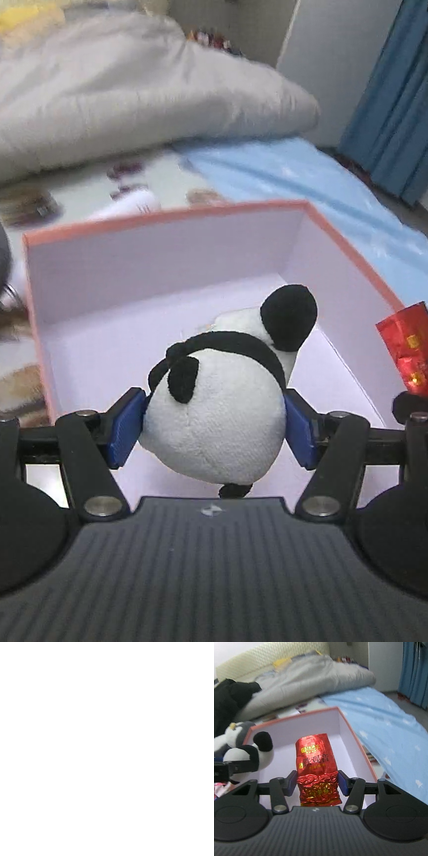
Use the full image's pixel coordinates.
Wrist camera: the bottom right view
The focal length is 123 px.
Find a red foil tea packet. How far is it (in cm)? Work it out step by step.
Position in the image: (317, 764)
Endpoints: (297, 773), (337, 768)
Size in the image = √((337 - 297)² + (773 - 768)²) = 40 px
Physical size ≈ 4.8 cm
Distance = focal length · physical size / size in the image = 123 · 4.8 / 40 = 14.8 cm
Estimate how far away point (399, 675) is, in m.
1.470
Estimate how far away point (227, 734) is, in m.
0.404
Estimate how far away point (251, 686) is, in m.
0.558
